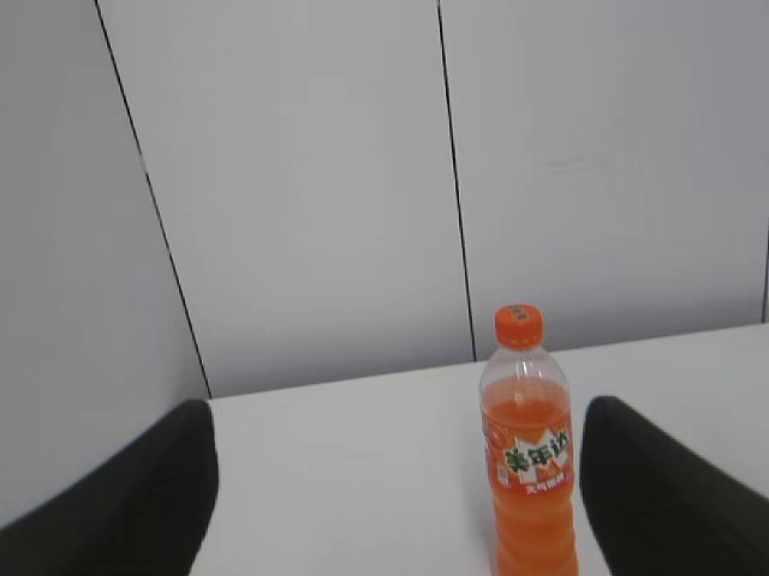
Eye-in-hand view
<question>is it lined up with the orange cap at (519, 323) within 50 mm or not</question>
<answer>no</answer>
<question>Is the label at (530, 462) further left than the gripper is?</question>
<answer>no</answer>
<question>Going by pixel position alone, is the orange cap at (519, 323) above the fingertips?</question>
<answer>Yes.</answer>
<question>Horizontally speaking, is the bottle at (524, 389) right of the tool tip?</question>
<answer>yes</answer>
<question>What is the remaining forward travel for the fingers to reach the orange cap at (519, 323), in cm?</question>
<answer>Roughly 23.7 cm ahead of the tips.</answer>
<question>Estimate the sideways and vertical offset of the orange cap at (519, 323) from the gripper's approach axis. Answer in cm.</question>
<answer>It's 8.1 cm to the right and 9.0 cm down.</answer>
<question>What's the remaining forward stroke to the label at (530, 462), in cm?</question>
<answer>Still 21.7 cm.</answer>
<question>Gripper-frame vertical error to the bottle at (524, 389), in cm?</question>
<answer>The up/down offset of the bottle at (524, 389) from the tool axis, in the tool frame, is 13.3 cm down.</answer>
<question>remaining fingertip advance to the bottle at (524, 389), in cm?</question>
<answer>22.8 cm or so.</answer>
